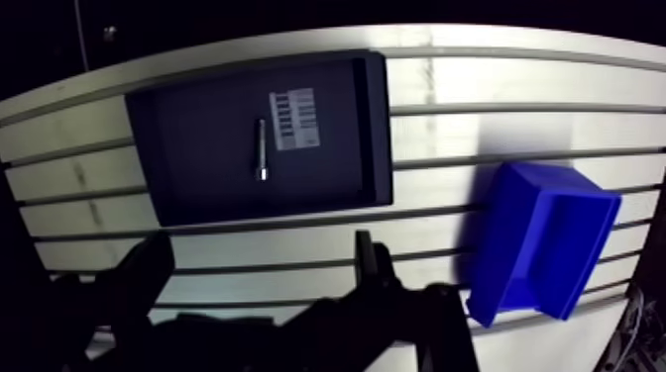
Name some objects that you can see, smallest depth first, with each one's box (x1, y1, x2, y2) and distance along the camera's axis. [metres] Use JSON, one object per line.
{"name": "black tray", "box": [126, 50, 392, 226], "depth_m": 0.311}
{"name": "blue plastic bin", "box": [467, 163, 621, 327], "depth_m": 0.363}

